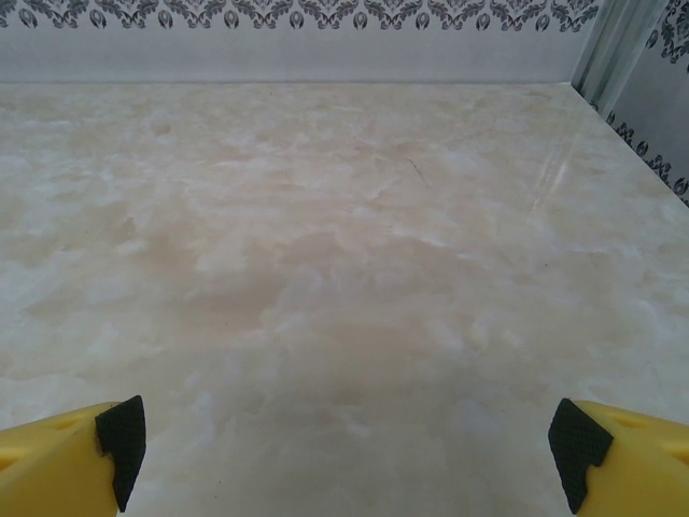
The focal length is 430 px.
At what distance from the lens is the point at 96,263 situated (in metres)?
0.232

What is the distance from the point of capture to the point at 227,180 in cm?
28.8

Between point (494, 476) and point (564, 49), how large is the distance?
0.432 metres

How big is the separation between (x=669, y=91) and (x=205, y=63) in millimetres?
421

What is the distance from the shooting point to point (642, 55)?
394 mm

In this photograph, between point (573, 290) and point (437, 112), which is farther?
point (437, 112)

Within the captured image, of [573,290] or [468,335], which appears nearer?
[468,335]

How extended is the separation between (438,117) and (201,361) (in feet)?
0.906

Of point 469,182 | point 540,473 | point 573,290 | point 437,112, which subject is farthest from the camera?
point 437,112

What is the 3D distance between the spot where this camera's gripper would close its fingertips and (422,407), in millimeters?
98

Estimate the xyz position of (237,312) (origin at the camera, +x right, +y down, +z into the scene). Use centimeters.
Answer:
(-5.4, 2.5, 21.3)

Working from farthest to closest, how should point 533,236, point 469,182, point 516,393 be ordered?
point 469,182, point 533,236, point 516,393

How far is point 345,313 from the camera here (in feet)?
0.704

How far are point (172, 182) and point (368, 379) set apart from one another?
0.191 m

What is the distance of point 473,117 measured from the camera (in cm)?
36.0

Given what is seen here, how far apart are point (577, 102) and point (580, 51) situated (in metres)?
0.084

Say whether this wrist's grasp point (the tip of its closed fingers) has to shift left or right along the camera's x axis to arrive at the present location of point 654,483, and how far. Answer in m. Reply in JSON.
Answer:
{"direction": "right", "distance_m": 0.048}

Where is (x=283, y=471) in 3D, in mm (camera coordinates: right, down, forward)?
(-23, 80, 162)

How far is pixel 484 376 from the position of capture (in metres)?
0.193

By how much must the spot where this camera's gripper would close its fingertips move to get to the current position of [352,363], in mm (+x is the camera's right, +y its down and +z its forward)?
(3, 11, 102)

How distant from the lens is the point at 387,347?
0.662 feet

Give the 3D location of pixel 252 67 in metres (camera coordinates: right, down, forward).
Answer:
(-0.090, -0.191, 0.411)

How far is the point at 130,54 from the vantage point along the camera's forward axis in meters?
0.398

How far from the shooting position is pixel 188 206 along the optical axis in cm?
26.8

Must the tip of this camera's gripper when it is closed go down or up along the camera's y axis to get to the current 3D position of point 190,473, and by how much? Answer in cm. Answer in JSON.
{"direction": "down", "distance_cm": 4.5}

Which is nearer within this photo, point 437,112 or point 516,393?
point 516,393

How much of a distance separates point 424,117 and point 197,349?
10.45 inches
